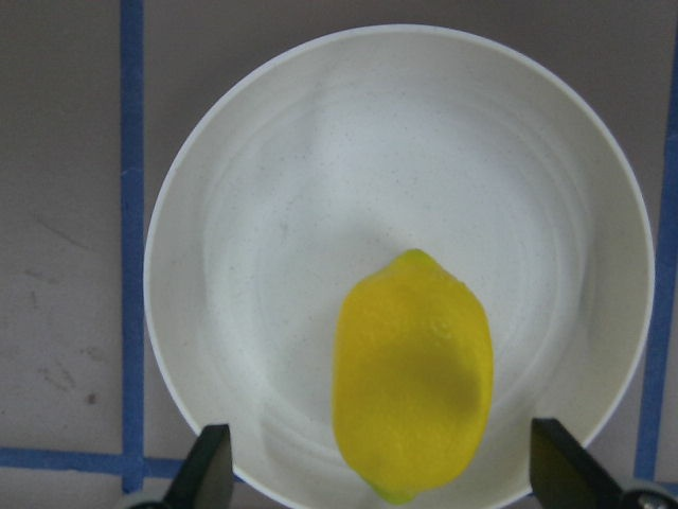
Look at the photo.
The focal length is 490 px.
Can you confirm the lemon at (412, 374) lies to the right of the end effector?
Yes.

